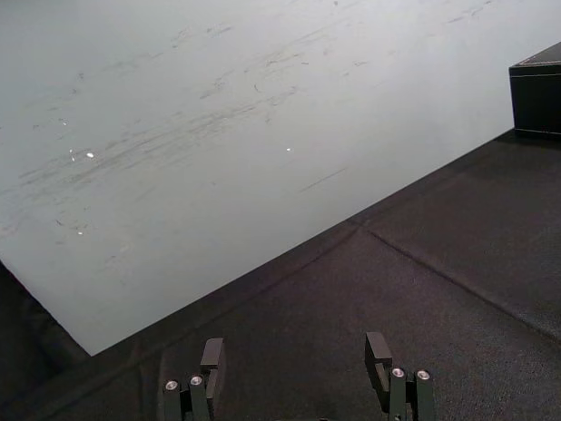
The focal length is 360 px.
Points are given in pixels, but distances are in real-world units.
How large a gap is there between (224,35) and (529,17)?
640mm

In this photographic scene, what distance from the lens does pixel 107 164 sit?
60.6 cm

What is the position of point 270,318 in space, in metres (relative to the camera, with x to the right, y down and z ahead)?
(-0.013, 0.134, 0.443)

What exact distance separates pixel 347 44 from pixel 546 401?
609 millimetres

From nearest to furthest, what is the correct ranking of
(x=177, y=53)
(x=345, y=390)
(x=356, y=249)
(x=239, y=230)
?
(x=345, y=390) < (x=356, y=249) < (x=177, y=53) < (x=239, y=230)

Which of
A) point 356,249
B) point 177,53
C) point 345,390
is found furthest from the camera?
point 177,53

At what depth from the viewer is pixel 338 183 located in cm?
73.5

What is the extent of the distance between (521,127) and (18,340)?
89.6 centimetres

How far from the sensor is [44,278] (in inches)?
24.91

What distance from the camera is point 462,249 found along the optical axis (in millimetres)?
402

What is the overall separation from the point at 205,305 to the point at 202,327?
51 millimetres

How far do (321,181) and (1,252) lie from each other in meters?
0.58

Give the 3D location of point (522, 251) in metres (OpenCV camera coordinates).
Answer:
(0.242, 0.041, 0.356)

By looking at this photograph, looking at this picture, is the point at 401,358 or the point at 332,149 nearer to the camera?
the point at 401,358

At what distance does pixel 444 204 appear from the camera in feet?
1.65

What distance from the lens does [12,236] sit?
1.982ft

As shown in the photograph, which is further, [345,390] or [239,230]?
[239,230]

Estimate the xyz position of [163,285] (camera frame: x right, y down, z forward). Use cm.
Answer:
(-22.4, 14.4, 69.2)

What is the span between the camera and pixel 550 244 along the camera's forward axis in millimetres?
346

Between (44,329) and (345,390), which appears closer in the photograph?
(345,390)

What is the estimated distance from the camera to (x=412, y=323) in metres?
0.34

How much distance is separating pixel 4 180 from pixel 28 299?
0.21 m

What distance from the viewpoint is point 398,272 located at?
41.7 cm
